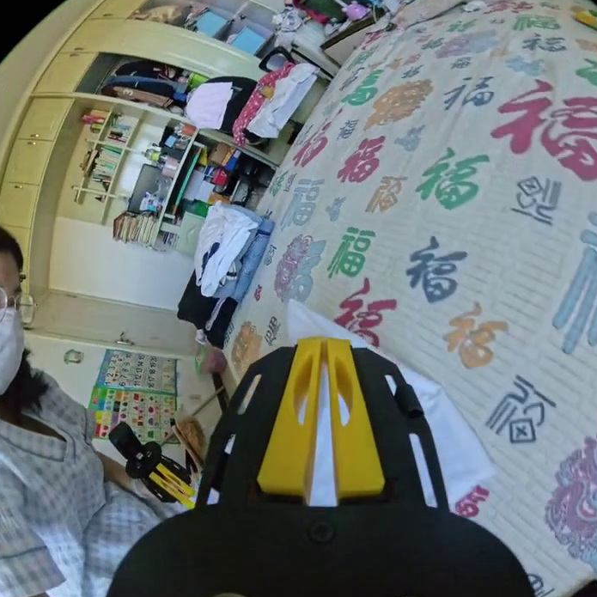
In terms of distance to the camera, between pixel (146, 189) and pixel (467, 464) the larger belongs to pixel (146, 189).
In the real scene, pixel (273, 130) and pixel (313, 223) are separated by 901 mm, point to point.
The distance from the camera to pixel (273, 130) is 1102 mm.
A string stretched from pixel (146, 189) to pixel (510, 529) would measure 2977 mm.
